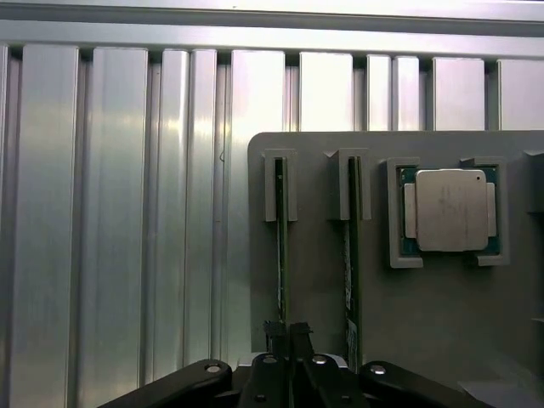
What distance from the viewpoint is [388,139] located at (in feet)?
0.62

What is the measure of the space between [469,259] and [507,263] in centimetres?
1.8

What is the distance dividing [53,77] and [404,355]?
25.3cm

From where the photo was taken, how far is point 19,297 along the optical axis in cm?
18.7

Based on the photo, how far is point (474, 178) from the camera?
6.84 inches

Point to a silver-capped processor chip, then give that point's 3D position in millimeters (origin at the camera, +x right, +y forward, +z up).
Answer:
(451, 211), at (94, 172, -2)

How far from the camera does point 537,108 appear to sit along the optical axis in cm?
19.8

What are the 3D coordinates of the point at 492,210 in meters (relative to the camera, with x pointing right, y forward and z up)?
(0.117, 0.175, -0.001)

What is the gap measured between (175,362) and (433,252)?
15.7cm

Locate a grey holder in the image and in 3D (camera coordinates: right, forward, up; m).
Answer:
[314, 280], at (0.024, 0.181, -0.039)

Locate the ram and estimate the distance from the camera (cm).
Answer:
(279, 246), 17.2 cm

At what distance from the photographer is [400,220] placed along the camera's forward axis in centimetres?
17.6

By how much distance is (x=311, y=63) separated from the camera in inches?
7.69

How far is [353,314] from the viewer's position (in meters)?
0.17

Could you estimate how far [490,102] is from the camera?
20.0cm

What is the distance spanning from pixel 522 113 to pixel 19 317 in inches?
12.38

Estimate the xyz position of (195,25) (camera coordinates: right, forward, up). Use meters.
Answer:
(-0.045, 0.197, 0.108)

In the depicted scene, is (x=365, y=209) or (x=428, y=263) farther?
(x=428, y=263)

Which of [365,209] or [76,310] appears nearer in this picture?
[365,209]
